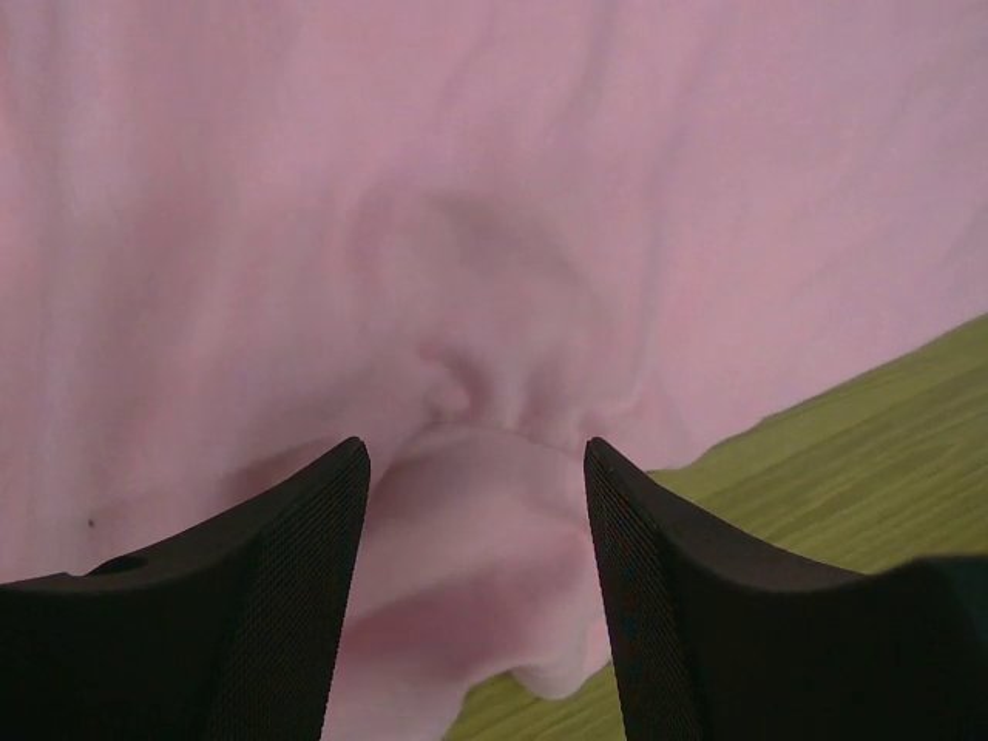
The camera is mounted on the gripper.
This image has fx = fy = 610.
The straight-line distance between the gripper tips and the pink t-shirt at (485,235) is 2.4 inches.
